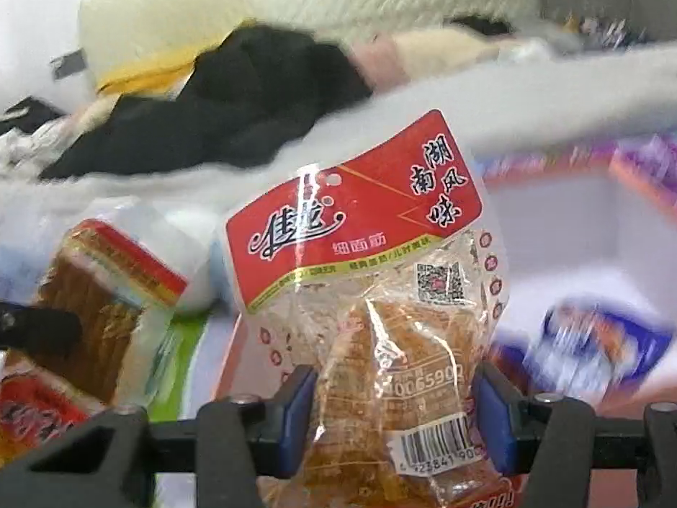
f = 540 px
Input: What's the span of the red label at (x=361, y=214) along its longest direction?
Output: Roughly 86 millimeters.
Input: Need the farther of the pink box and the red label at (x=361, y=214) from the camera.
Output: The pink box.
